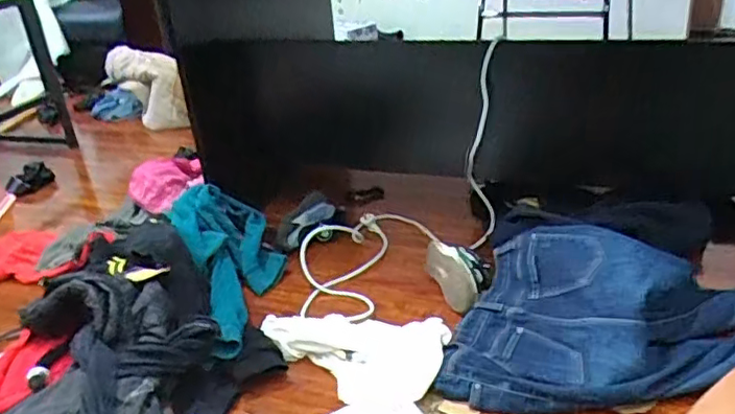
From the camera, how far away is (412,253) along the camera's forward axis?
1.394 metres

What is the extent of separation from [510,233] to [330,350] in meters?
0.415

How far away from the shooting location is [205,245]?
1.348m

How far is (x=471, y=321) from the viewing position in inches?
43.22

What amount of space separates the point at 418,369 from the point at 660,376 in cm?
36.7

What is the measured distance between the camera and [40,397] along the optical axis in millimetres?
933

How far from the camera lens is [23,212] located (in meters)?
1.891

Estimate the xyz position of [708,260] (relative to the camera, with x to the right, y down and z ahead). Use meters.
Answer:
(0.700, 0.110, 1.290)

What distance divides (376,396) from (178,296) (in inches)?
15.75

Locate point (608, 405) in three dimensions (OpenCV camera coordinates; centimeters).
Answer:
(36.0, 29.6, 94.1)

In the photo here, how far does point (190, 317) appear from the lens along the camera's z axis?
42.83 inches

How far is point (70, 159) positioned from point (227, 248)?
1.321 metres

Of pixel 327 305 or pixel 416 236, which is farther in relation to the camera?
pixel 416 236

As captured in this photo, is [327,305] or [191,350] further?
[327,305]

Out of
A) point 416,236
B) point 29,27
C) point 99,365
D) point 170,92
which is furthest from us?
point 170,92

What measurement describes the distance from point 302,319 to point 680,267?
0.673 meters

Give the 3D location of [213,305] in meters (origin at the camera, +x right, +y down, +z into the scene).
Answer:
(-0.278, 0.178, 1.133)

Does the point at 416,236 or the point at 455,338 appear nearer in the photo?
the point at 455,338

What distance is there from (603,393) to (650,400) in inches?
2.65

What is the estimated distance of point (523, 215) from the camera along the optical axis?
123.1 cm

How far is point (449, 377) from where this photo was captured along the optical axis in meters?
0.985

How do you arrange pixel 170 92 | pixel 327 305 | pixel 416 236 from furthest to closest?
1. pixel 170 92
2. pixel 416 236
3. pixel 327 305

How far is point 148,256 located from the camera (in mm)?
1220
